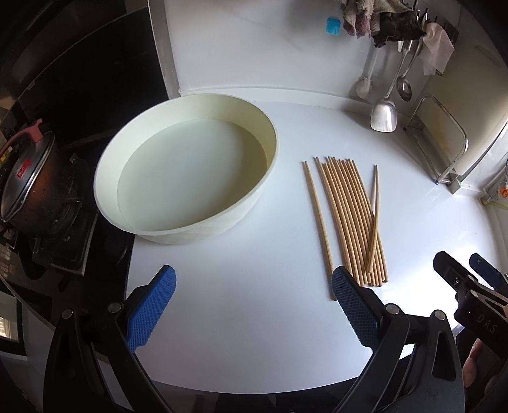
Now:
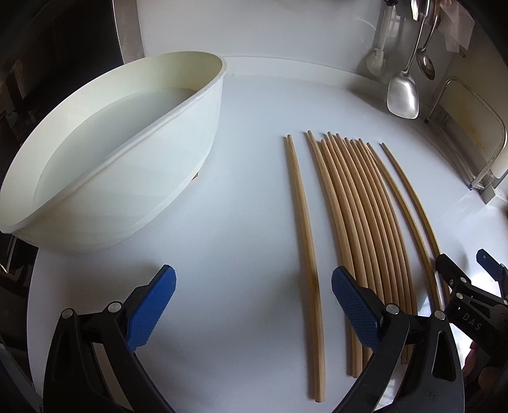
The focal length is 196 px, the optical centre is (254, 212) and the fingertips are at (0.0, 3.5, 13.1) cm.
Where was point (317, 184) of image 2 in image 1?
[325, 199]
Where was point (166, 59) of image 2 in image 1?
[209, 97]
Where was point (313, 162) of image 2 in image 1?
[321, 181]
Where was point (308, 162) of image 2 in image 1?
[319, 182]
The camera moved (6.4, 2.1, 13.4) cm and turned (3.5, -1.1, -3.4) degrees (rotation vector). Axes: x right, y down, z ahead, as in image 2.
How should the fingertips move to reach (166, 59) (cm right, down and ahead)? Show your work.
In image 1: (209, 97)
Lens distortion: too large to triangulate
Estimated depth ≈ 17.9 cm
Right of the camera ≈ -11.5 cm
Down from the camera ≈ -20.2 cm
Offset = (right, down, depth) − fingertips = (-11.5, -20.2, 17.9) − (0.0, 3.5, 13.1) = (-11.5, -23.7, 4.8) cm
Between the fingers? no
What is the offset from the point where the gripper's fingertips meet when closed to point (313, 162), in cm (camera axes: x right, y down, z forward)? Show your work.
In image 1: (321, 181)
Lens distortion: small
Without the rotation = (321, 181) rotated by (-3.5, 1.1, 3.4) degrees = (326, 197)
Disparity in y = 197 − 162 = 35 px
Pixels from centre = 197 − 212 = -15 px
Depth = (focal length × move down − pixels from centre × move ahead) ÷ disparity = (196 × 2.1 − (-15) × 13.4) ÷ 35 = (411.6 − (-201)) ÷ 35 = 612.6 ÷ 35 = 17.5 cm
Right of the camera ≈ 5.7 cm
Down from the camera ≈ -4.8 cm
Offset = (right, down, depth) − fingertips = (5.7, -4.8, 17.5) − (0.0, 3.5, 13.1) = (5.7, -8.3, 4.4) cm
Between the fingers? no
